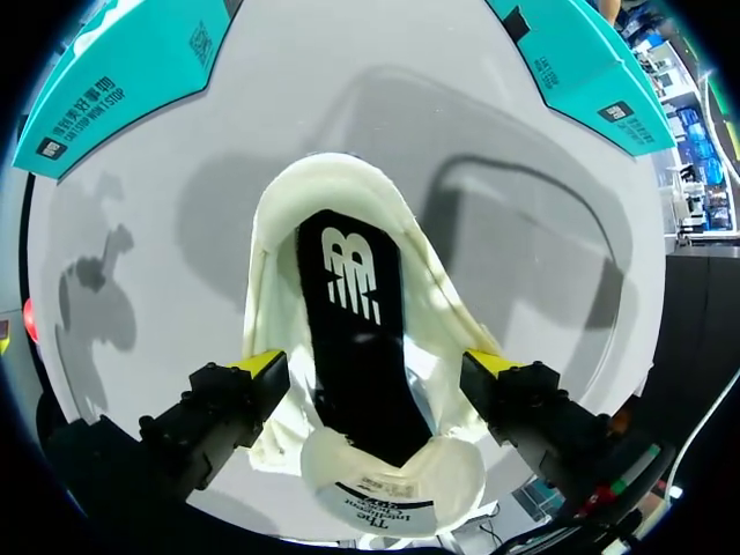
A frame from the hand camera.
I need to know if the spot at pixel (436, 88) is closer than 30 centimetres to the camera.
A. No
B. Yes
B. Yes
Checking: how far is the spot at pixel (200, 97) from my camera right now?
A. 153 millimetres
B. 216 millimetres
A. 153 millimetres
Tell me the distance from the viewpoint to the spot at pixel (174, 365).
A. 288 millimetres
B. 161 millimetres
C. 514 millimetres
B. 161 millimetres
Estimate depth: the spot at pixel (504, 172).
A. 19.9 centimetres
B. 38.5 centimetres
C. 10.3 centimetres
A. 19.9 centimetres
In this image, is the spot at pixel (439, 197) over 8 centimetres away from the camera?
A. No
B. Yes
B. Yes
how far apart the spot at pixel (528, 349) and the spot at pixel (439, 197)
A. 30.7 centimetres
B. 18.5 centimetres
B. 18.5 centimetres
